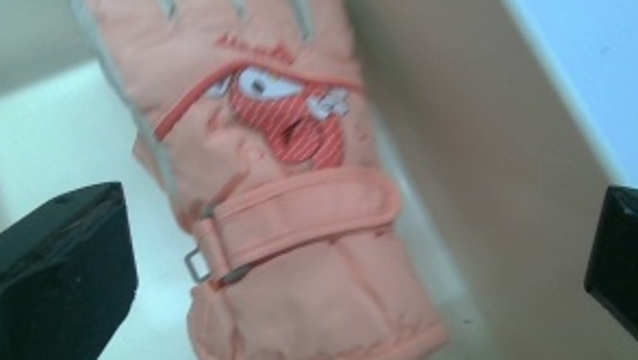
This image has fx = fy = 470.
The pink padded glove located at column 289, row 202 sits 155 millimeters from the camera.
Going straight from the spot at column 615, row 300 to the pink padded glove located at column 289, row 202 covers 97 millimeters.
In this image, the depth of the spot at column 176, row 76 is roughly 166 millimeters.
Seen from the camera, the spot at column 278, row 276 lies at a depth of 148 millimeters.
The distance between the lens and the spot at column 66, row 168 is 258 millimeters.
